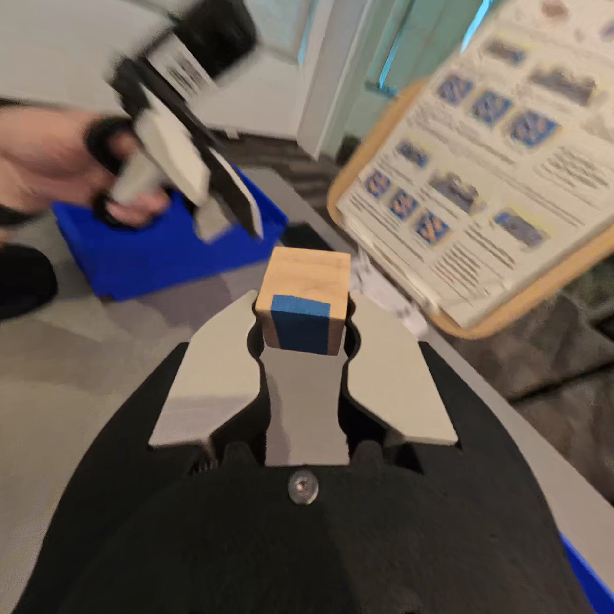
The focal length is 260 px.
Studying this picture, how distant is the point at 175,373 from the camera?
80mm

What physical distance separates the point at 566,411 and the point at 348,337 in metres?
2.34

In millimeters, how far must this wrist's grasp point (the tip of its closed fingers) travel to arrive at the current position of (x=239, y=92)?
3294

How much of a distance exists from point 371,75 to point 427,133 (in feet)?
13.57

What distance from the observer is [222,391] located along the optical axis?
0.245 feet

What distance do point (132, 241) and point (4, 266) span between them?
15.3 centimetres

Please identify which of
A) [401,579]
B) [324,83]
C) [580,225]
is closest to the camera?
[401,579]

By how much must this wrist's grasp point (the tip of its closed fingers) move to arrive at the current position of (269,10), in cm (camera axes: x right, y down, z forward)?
(-33.6, -263.4, 214.8)

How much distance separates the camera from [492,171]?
1.056ft

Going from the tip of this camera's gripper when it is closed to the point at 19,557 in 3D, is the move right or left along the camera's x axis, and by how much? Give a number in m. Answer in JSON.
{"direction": "left", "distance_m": 0.225}

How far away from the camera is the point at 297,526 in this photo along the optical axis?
0.148 feet

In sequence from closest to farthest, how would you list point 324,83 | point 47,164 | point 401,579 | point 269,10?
point 401,579 → point 47,164 → point 269,10 → point 324,83

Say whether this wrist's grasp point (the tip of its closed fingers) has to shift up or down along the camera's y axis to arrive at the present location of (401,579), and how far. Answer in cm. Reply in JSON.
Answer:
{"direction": "down", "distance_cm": 4.8}

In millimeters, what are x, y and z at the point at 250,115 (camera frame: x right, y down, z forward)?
(-606, -2071, 2783)

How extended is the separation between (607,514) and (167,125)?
746 millimetres

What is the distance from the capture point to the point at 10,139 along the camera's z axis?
17.5 centimetres

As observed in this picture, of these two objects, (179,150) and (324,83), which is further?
(324,83)

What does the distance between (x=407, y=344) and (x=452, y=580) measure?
62mm

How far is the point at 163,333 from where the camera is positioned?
0.35 m

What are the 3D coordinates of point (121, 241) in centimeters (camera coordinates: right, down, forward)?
(-30.9, -10.9, 42.8)

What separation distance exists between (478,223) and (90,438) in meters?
0.51

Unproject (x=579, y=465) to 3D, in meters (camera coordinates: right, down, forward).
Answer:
(1.470, 0.856, 1.389)

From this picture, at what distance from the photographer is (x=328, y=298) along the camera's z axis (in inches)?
4.40

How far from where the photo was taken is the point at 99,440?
0.204 ft

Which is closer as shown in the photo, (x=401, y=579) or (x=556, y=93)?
(x=401, y=579)

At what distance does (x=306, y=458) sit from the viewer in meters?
0.32
